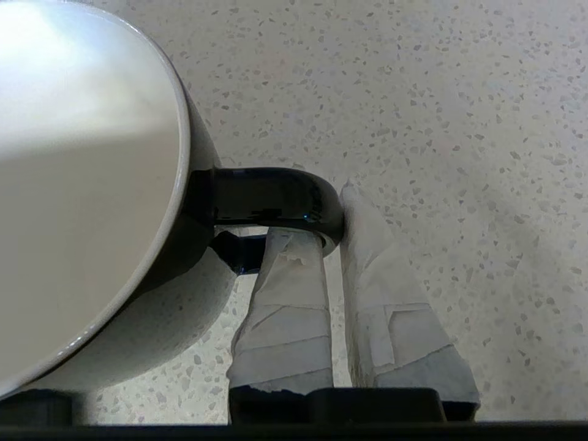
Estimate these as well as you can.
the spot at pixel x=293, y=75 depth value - 21.0 centimetres
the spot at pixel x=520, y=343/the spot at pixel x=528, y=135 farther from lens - The spot at pixel x=528, y=135
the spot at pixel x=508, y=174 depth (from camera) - 18.8 centimetres
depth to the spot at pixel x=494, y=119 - 19.8 centimetres
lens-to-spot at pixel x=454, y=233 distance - 17.9 centimetres
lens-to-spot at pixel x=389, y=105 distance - 20.1 centimetres
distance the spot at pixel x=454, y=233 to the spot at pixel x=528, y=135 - 6.7 centimetres
